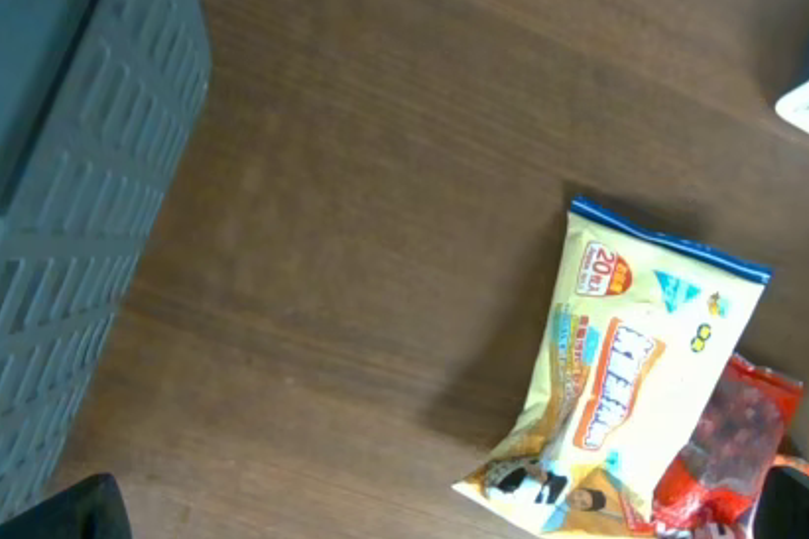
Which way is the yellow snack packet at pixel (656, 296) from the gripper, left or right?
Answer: right
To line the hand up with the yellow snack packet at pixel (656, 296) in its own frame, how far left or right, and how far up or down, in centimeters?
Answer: right: 13.6, down: 12.0
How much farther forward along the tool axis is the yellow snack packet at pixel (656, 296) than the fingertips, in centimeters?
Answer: 30.0
